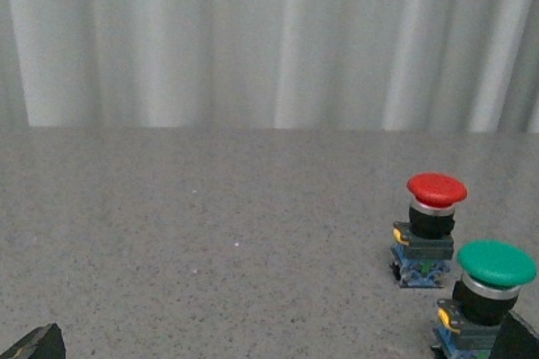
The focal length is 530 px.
gripper has to go right for the green-capped button at <481, 311>? (yes/no) Yes.
what's the forward distance to the green-capped button at <481, 311> from the fingertips along the approach axis
Tell me briefly. The green-capped button at <481, 311>: 0.136 meters.
